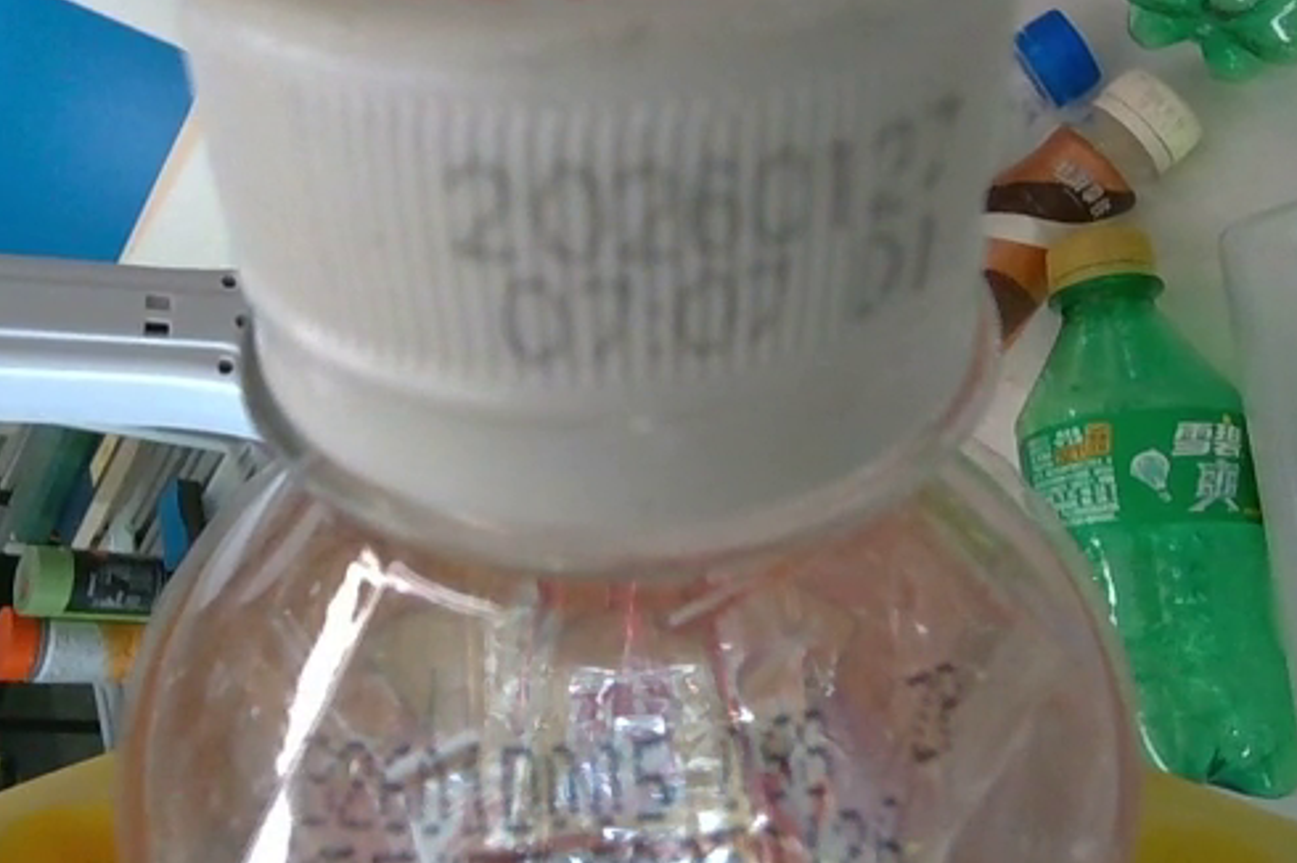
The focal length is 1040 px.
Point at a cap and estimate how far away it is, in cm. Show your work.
Location: (1054, 54)
Edge pixels: (1032, 21), (1082, 96)
Size in the image = √((1082 - 1032)² + (96 - 21)²) = 90 px
Physical size ≈ 3.0 cm
Distance from the camera = focal length · physical size / size in the image = 1040 · 3.0 / 90 = 34.7 cm
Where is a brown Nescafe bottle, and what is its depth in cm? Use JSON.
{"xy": [1083, 178], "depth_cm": 32.5}
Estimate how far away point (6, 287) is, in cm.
35.0
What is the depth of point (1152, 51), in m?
0.350
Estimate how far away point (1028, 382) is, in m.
0.357
